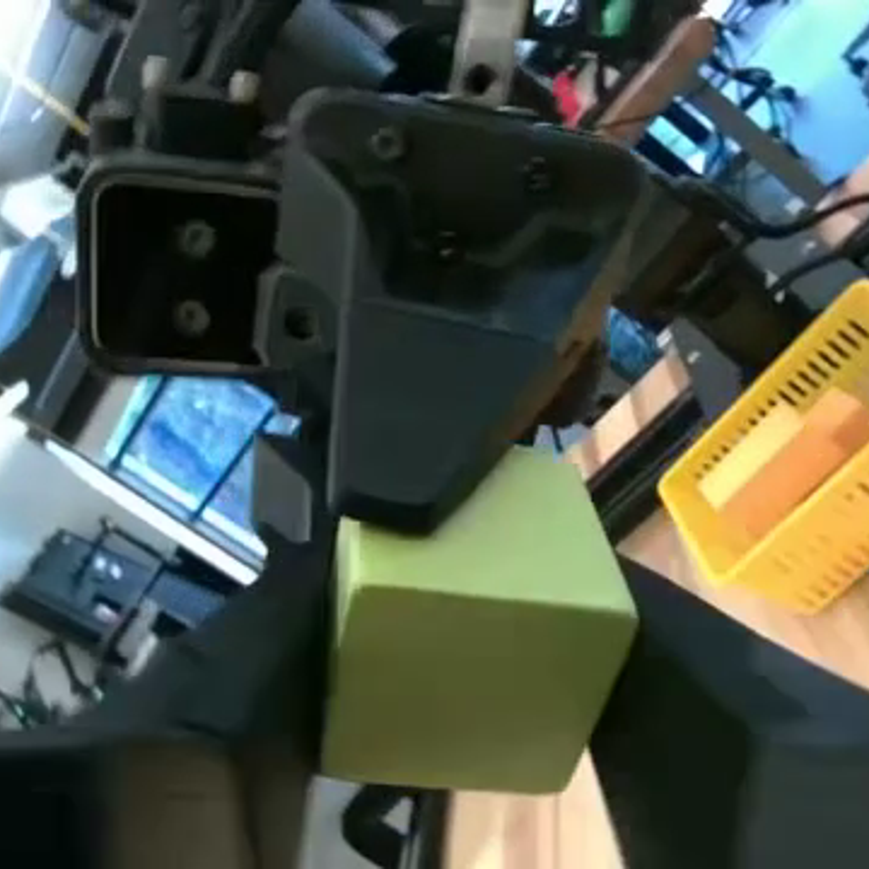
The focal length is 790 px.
Operator: How wide does the green block at (486, 623) measure? Give it in cm. Number only.
Robot: 3.0
Operator: Depth of the green block at (486, 623) from the viewer? Give it in cm. Number only.
Robot: 7.9
